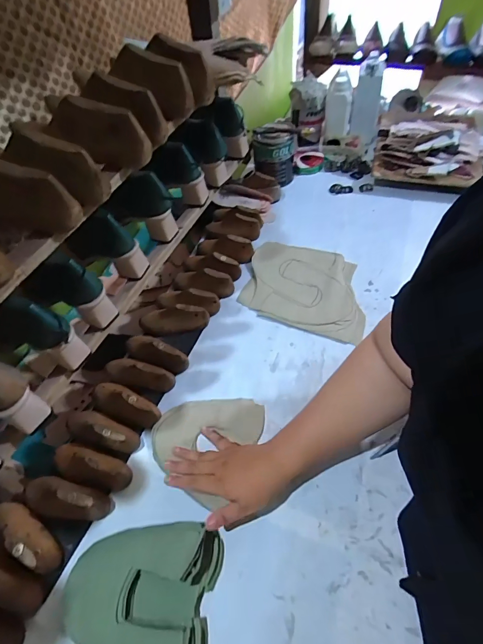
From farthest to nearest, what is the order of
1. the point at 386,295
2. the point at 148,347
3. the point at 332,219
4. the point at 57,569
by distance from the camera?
the point at 332,219
the point at 386,295
the point at 148,347
the point at 57,569

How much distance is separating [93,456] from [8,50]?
0.743 metres

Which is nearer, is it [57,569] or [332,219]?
[57,569]

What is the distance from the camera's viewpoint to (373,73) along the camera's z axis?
0.927 metres

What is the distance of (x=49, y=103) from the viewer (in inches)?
24.10

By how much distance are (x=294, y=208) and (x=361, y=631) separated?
0.829 metres

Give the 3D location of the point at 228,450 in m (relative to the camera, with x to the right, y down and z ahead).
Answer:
(-0.019, 0.189, 0.516)

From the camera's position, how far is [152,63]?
0.557 m

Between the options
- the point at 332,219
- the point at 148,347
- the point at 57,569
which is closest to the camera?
the point at 57,569

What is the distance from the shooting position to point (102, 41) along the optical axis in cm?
83.5

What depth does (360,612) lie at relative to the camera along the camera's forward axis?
1.442 feet

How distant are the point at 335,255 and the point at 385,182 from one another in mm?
278

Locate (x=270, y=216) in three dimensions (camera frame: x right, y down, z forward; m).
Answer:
(0.074, -0.268, 0.896)

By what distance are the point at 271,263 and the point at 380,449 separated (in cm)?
43.7

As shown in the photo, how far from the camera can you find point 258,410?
0.604 metres

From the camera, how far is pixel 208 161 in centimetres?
76.6

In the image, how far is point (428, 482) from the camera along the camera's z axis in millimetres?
288

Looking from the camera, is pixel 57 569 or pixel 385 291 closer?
pixel 57 569

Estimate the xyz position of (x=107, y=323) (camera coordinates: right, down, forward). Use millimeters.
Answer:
(-228, 3, 597)

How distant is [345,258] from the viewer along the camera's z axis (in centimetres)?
78.6

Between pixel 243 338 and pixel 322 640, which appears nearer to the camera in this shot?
pixel 322 640

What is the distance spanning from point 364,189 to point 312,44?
2.201 feet

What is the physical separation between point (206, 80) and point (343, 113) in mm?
666
